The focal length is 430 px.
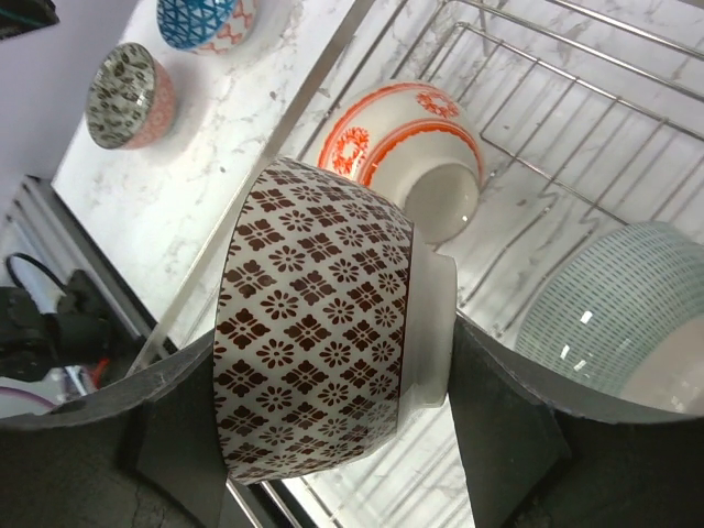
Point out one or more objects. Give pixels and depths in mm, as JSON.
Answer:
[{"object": "pale teal bowl", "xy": [611, 330], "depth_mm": 174}, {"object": "brown-patterned bowl", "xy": [319, 374], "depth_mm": 106}]

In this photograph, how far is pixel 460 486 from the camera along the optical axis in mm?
317

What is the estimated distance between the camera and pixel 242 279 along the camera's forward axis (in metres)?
0.104

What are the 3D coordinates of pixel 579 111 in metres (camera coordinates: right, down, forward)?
(0.162, -0.109, 0.302)

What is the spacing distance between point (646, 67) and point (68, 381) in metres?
0.684

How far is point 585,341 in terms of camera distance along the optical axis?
179 millimetres

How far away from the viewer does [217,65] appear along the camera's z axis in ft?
1.564

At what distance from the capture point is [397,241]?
4.92 inches

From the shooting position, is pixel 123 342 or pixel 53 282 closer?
pixel 123 342

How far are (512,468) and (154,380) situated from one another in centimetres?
7.5

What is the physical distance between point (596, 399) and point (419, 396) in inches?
2.40

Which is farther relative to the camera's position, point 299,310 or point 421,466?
point 421,466

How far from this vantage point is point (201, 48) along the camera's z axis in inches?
16.38

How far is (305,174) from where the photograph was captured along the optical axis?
0.426ft

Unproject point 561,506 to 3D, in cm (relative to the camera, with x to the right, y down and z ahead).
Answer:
(3.3, 3.8, 6.7)

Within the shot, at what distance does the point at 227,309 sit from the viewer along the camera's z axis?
0.102 m

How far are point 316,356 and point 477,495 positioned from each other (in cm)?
5.4
